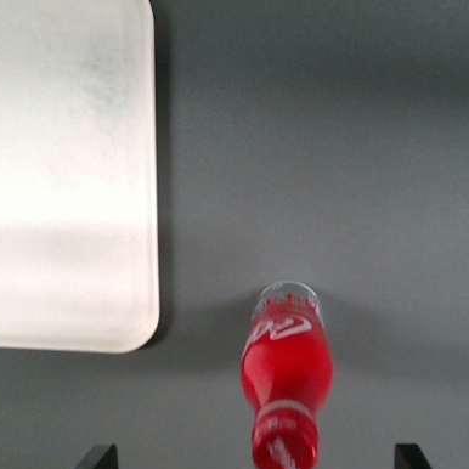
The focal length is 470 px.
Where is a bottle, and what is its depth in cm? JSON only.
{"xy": [283, 369], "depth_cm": 22.8}
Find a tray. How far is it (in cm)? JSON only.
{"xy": [6, 182], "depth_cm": 33.6}
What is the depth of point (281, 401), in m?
0.20
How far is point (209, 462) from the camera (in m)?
0.40
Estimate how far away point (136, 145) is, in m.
0.33
